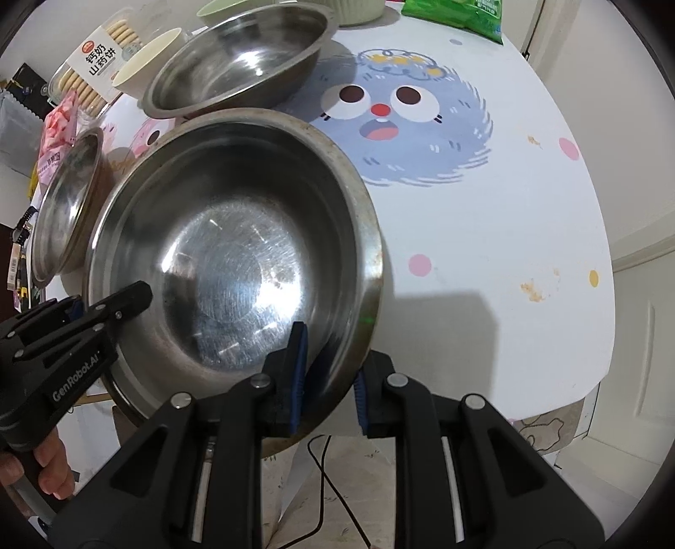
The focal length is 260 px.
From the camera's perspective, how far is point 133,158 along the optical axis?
20.6 cm

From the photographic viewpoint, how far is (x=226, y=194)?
15.6cm

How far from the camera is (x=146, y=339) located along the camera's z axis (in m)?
0.138

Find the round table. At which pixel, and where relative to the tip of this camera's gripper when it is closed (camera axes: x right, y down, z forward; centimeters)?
[485,253], offset (9.5, -4.4, 0.6)

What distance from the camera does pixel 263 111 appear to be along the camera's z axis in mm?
115

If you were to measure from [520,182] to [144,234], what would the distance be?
0.878 feet

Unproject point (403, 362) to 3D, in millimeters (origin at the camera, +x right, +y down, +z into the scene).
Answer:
(42, 53, 131)

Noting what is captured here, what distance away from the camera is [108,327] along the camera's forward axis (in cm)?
11.8

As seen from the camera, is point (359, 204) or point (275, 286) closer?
point (359, 204)

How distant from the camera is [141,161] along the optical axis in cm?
12.5

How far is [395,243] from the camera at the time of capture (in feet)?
0.475

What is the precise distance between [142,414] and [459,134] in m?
0.273

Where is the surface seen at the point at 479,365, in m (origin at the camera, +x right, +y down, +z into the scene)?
(0.088, 0.057, 0.123)

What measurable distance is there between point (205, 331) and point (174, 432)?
0.106m

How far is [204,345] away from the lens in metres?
0.148

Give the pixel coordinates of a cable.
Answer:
(340,497)

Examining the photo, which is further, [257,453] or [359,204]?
[359,204]

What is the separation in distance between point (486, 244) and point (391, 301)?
69 mm

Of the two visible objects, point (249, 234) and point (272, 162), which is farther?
point (249, 234)
